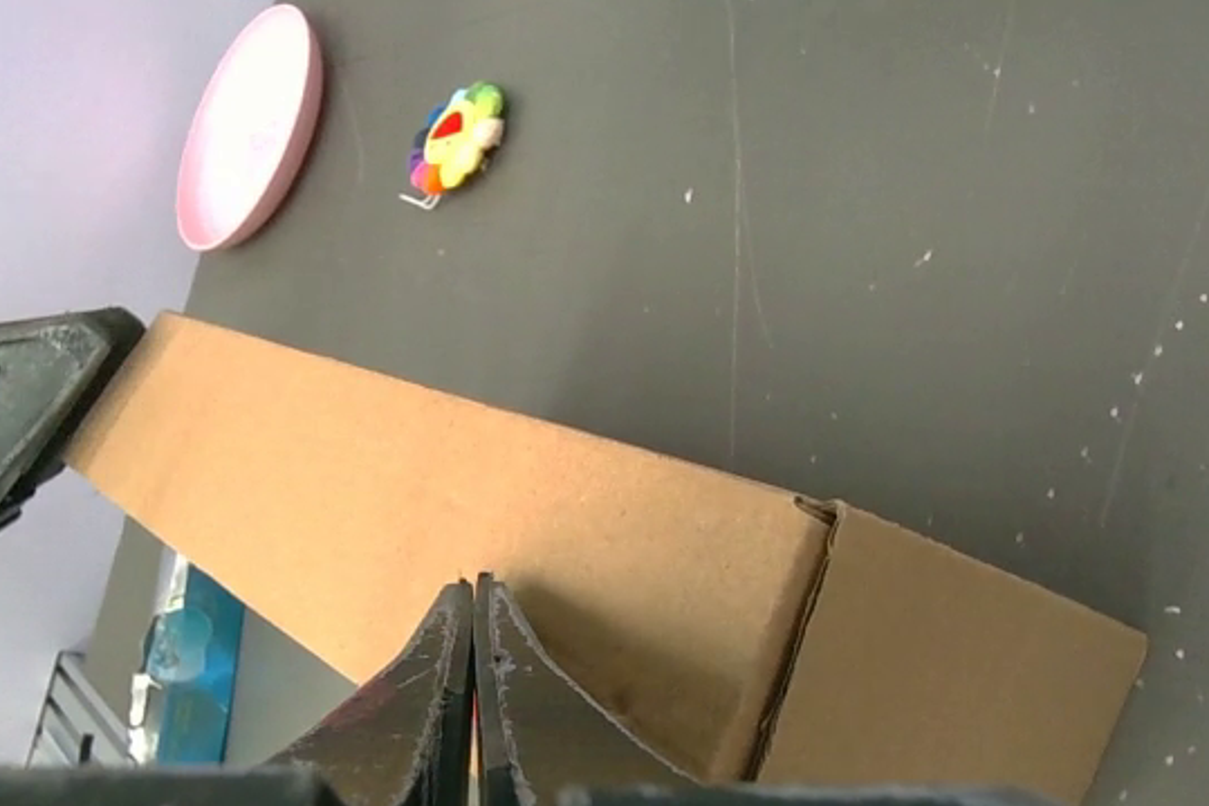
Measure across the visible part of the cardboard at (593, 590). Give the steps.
True size ≈ 31.4 cm
Edges: (75, 443), (1106, 737)
Apparent size = √((1106 - 75)² + (737 - 443)²) = 1072 px
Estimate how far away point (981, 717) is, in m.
0.171
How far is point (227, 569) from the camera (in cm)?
20.9
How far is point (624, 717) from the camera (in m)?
0.128
